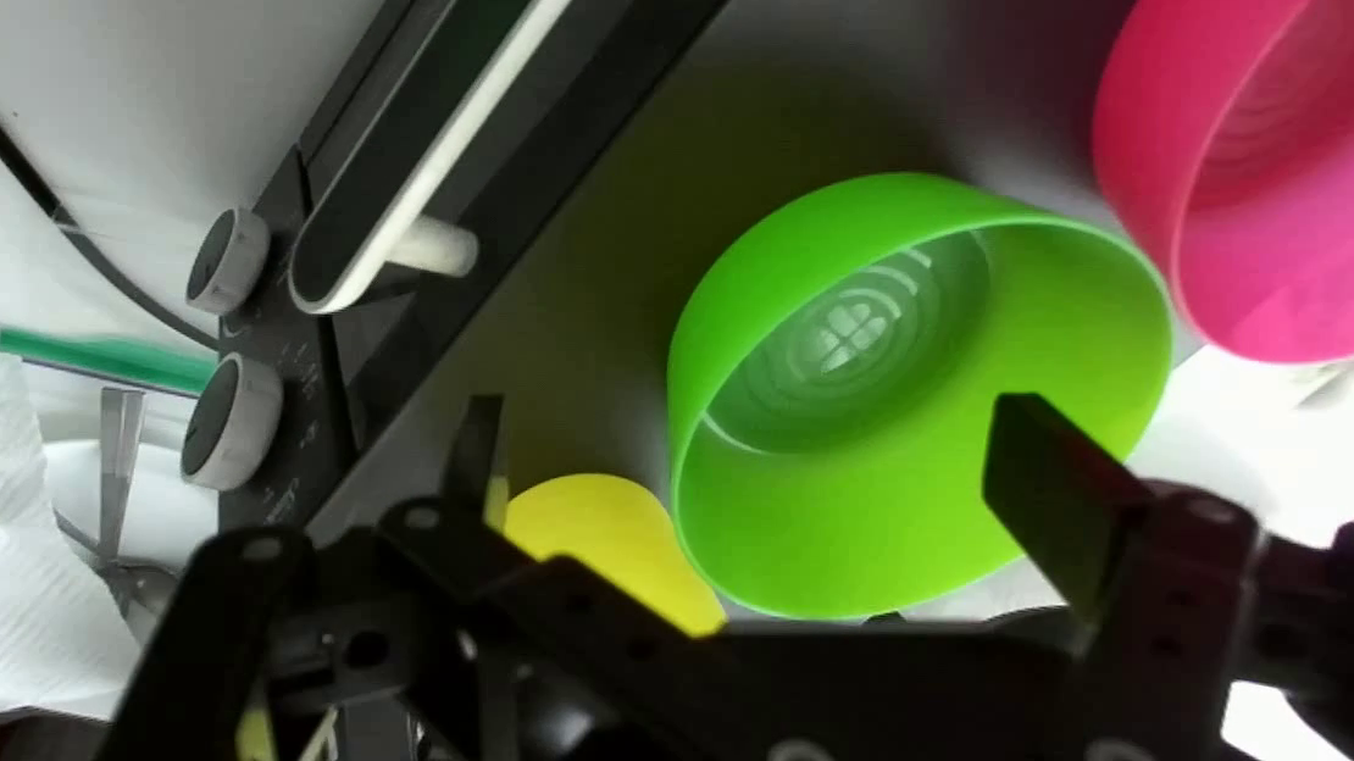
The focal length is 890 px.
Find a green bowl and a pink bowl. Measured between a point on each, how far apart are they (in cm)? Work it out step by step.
Green bowl: pixel (914, 295), depth: about 24.0 cm
Pink bowl: pixel (1266, 204), depth: about 23.7 cm
Difference in the image plane: about 9.6 cm
Depth difference = 24.0 - 23.7 = 0.3 cm
Distance = sqrt(difference in the image plane^2 + depth difference^2) = sqrt(9.6^2 + 0.3^2) = 9.6 cm
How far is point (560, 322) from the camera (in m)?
0.224
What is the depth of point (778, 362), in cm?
24.5
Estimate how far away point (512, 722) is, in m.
0.099
